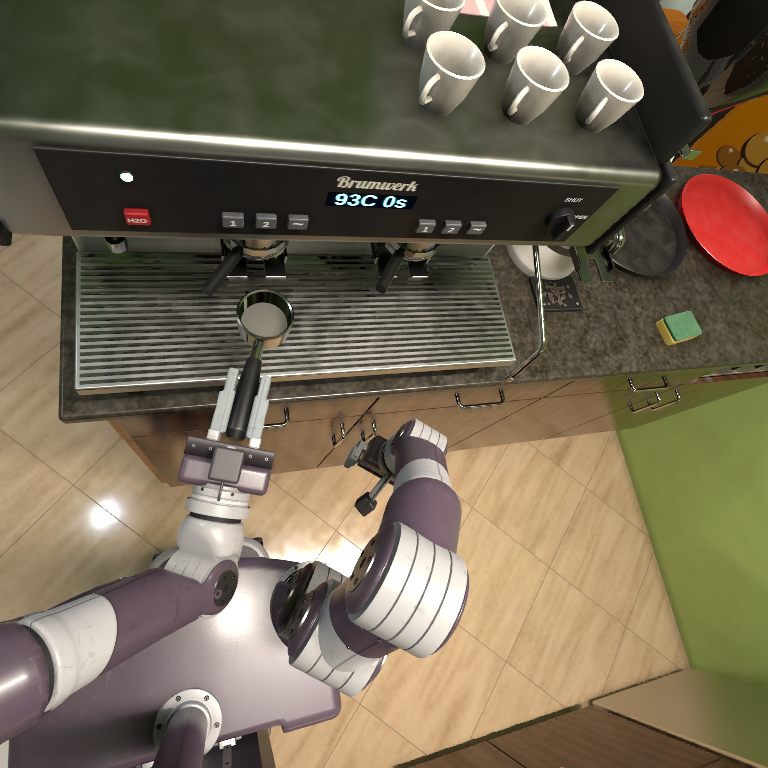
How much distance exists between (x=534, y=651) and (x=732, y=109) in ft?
9.197

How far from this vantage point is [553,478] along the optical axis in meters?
2.416

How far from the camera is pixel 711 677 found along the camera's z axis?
208.5 cm

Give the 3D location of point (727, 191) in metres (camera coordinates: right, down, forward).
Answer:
(1.027, -0.576, 1.475)

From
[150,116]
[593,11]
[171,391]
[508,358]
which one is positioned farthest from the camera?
[508,358]

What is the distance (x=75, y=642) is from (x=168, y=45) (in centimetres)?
51.4

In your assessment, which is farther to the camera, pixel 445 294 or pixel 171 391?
pixel 445 294

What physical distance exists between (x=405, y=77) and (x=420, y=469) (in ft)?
1.373

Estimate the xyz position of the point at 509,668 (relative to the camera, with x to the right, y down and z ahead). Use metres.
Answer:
(0.524, 1.187, 2.059)

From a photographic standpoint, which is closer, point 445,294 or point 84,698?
point 84,698

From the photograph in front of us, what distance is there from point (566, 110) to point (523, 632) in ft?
6.931

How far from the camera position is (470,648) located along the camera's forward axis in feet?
6.697

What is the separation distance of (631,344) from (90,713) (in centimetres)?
122.8

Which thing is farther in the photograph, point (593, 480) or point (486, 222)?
point (593, 480)

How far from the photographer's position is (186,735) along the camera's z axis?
569mm

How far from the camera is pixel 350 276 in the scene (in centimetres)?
88.6

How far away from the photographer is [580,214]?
628mm

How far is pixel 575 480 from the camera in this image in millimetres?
2447

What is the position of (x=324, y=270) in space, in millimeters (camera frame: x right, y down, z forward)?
(-106, -201, 875)

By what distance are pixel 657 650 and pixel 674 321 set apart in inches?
72.36

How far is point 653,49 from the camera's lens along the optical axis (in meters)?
0.589

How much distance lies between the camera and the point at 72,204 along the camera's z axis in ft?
1.523

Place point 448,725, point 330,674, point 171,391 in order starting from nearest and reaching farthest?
point 330,674
point 171,391
point 448,725
